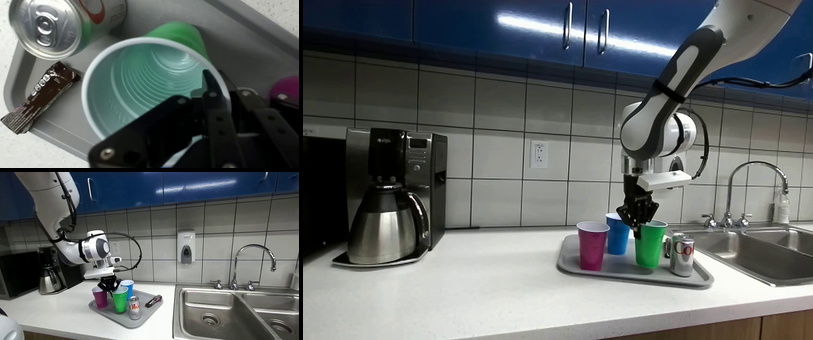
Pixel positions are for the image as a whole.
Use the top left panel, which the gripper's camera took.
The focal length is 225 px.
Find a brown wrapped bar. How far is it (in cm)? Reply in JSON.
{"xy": [41, 97], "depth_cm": 28.1}
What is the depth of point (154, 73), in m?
0.230
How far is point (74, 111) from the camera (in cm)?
32.3
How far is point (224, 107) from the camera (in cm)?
11.7
